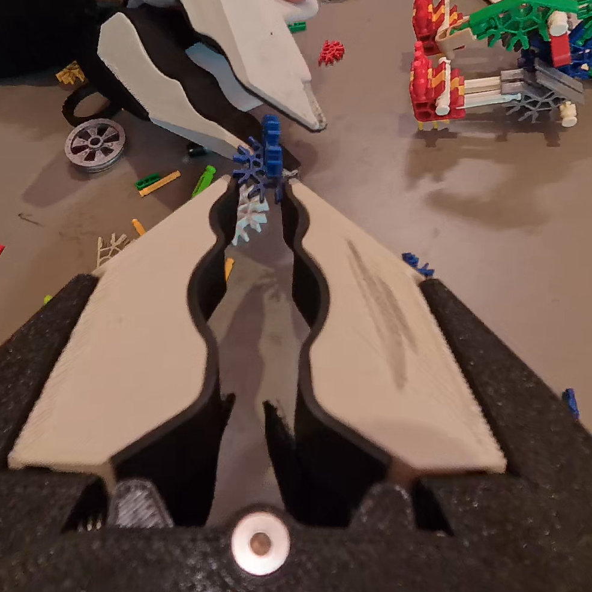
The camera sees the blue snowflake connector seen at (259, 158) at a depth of 0.146 meters.
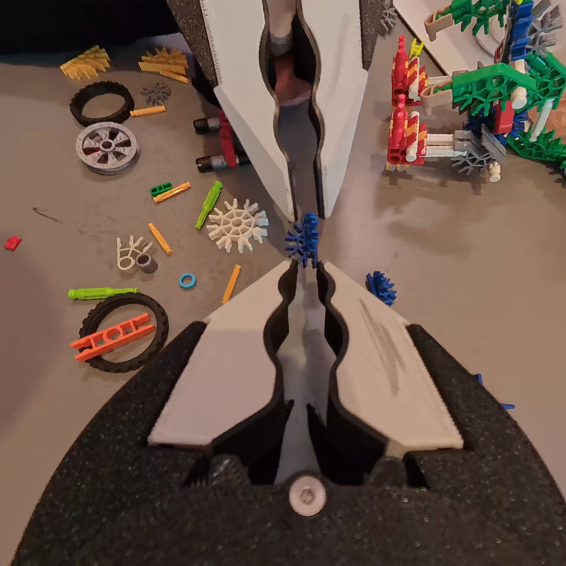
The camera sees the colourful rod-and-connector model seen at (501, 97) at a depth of 0.150 meters.
